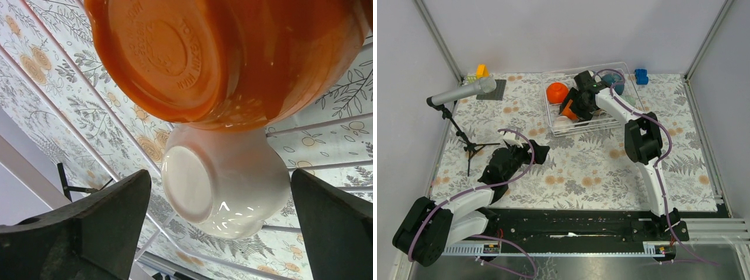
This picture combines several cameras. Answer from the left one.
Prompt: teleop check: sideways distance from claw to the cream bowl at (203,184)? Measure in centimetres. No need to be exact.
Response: 1 cm to the left or so.

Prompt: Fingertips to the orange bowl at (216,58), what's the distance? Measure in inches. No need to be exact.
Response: Close to 4 in.

